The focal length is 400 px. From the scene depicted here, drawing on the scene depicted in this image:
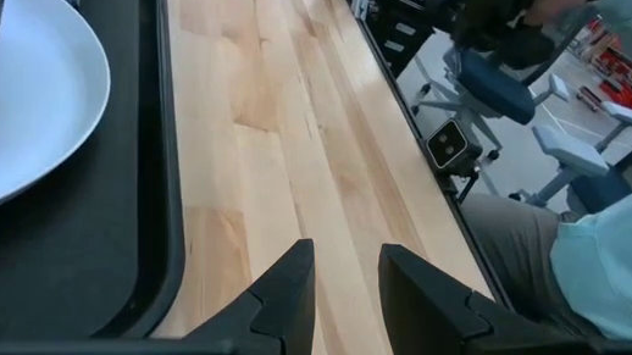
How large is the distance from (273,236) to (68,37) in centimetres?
20.7

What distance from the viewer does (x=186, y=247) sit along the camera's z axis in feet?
0.783

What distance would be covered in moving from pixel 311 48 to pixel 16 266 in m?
0.371

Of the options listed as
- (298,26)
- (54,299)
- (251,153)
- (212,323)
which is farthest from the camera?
(298,26)

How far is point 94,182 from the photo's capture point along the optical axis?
23.6 cm

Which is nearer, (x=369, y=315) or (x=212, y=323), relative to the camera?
(x=212, y=323)

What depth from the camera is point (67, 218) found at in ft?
0.704

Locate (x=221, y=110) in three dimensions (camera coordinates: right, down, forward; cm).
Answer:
(-7.9, -5.6, 32.9)

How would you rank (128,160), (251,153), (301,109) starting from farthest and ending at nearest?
(301,109) → (251,153) → (128,160)

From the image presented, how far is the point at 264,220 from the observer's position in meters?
0.280

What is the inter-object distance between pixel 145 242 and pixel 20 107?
0.113m

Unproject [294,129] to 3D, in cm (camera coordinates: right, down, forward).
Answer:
(-2.0, -4.3, 35.9)

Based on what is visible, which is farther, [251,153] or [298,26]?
[298,26]

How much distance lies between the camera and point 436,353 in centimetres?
6.9

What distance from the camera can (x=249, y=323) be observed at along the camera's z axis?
0.203ft

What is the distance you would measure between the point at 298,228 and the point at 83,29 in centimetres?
21.7

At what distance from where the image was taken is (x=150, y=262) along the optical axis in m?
0.221

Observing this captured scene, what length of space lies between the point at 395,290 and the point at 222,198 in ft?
0.666

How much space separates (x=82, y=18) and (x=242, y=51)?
14.3cm

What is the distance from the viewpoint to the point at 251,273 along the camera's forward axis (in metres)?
0.249

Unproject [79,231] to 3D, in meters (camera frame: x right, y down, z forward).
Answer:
(-0.130, 0.030, 0.214)

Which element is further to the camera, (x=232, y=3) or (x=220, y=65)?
(x=232, y=3)

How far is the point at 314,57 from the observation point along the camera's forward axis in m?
0.459
